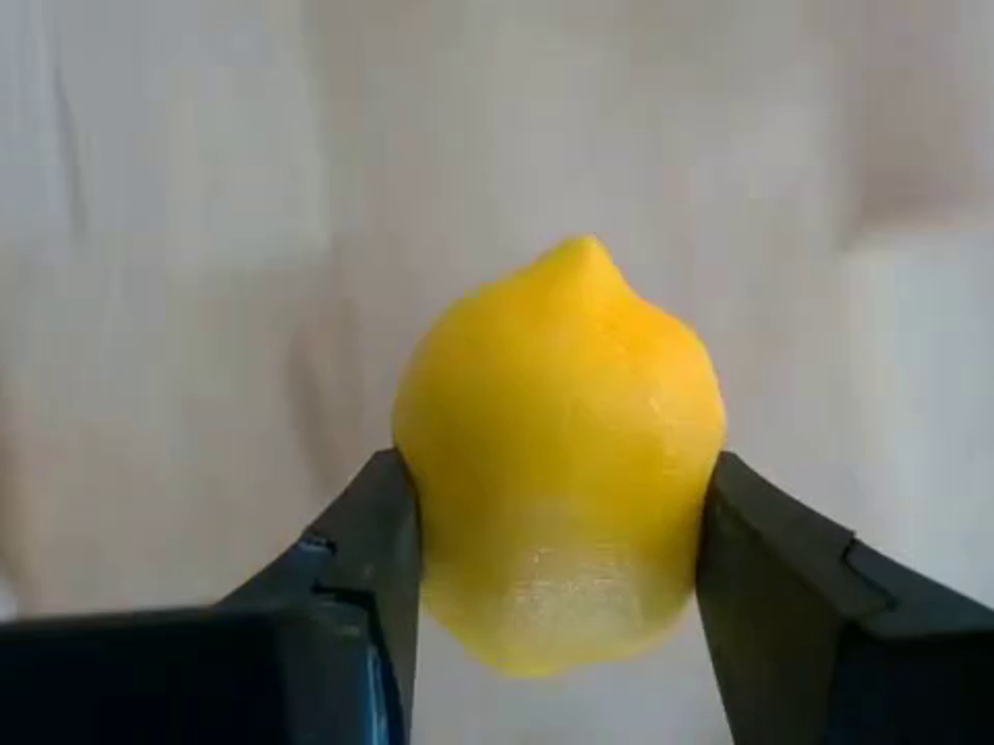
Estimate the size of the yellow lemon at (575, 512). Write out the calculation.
Actual span ≈ 5.7 cm
Edges: (530, 265), (602, 660)
Apparent span = sqrt((602 - 530)^2 + (660 - 265)^2) = 402 px
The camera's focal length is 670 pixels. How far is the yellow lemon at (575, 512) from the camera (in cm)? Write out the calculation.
Distance from the camera = focal length * actual span / apparent span = 670 * 5.7 / 402 = 9.5 cm
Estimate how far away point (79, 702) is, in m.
0.036
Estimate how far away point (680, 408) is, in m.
0.089
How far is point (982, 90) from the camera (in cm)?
19.1
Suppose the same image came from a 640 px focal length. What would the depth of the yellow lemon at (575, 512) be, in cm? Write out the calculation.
Distance from the camera = focal length * actual span / apparent span = 640 * 5.7 / 402 = 9.1 cm
